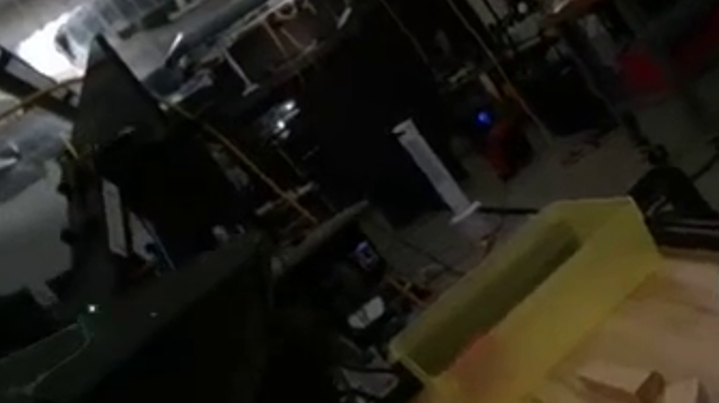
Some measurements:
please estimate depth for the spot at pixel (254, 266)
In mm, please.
100 mm
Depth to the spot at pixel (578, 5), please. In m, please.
2.919 m
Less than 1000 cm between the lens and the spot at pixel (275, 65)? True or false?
true
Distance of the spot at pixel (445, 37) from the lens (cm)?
492.7 cm
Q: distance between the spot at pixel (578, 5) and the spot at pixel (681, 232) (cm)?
253.9 cm
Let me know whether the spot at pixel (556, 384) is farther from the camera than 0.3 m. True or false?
true
